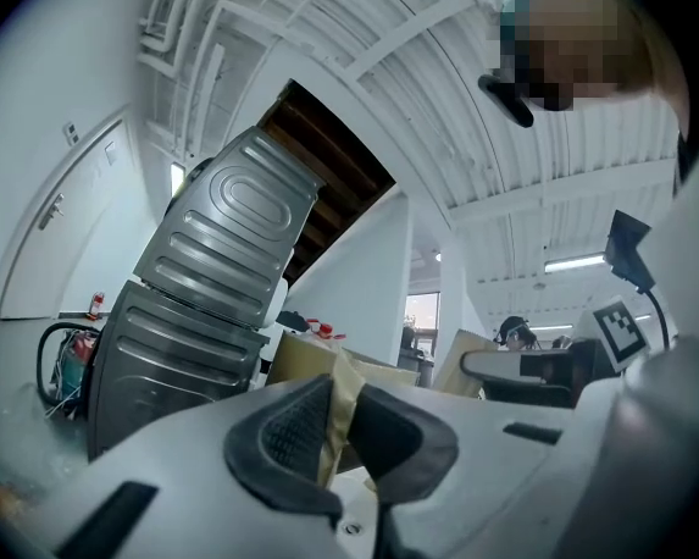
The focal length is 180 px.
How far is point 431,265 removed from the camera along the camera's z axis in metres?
3.30

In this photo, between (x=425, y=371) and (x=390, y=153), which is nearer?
(x=390, y=153)

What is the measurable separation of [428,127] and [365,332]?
175.9 cm

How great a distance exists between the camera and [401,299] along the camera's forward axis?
127.1 cm

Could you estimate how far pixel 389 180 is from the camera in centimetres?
173.2

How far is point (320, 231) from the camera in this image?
2.00 metres

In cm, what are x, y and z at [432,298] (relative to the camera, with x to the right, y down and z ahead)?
(174.8, 38.7, 371.4)

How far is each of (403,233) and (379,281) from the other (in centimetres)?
46.8

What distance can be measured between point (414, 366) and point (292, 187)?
5.099ft

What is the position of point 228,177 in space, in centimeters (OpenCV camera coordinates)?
(-45.3, -39.7, 57.4)

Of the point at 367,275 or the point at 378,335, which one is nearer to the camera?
the point at 378,335

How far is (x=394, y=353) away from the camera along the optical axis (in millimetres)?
1121

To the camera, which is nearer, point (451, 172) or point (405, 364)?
point (405, 364)

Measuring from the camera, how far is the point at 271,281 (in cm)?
66.3

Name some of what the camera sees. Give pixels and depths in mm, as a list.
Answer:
- grey ribbed metal casing (209, 297): 496 mm

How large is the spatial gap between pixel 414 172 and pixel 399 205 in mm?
368

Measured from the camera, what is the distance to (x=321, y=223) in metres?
1.92

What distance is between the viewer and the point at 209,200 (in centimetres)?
51.9
